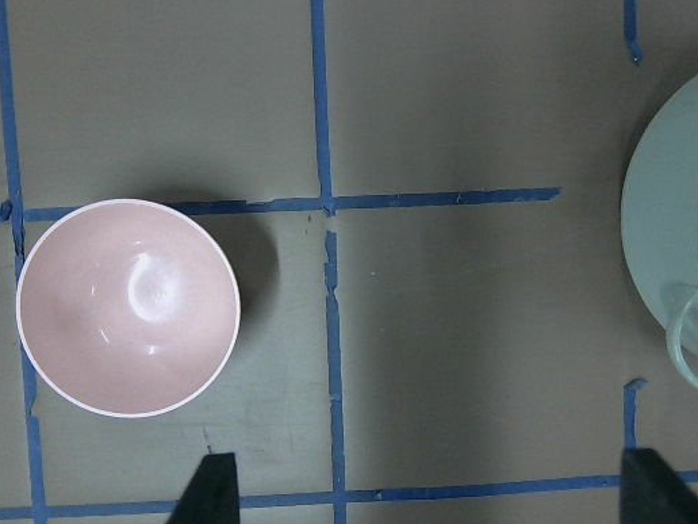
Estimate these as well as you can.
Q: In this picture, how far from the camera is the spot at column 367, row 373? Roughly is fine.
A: 50 centimetres
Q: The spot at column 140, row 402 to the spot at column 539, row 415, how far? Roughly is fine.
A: 31 centimetres
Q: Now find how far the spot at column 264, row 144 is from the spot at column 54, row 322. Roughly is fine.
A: 20 centimetres
